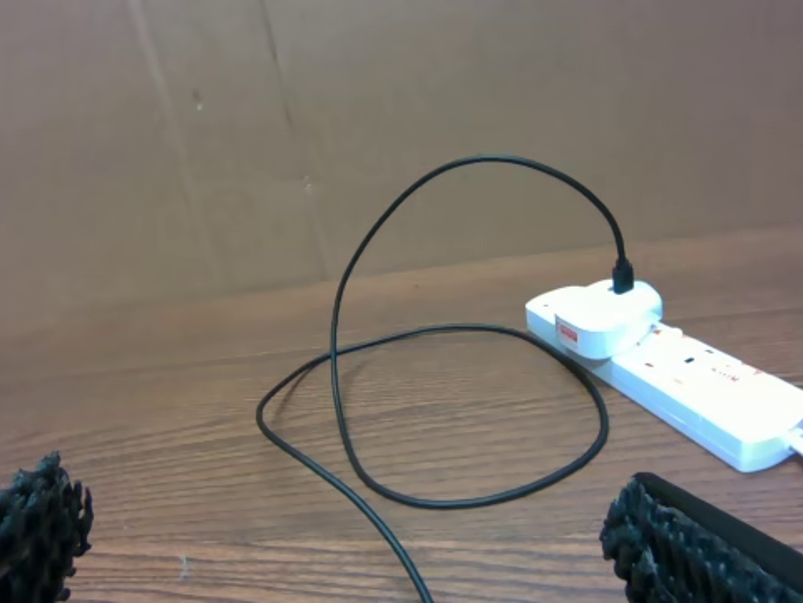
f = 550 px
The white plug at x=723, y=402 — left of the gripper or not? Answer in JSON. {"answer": false}
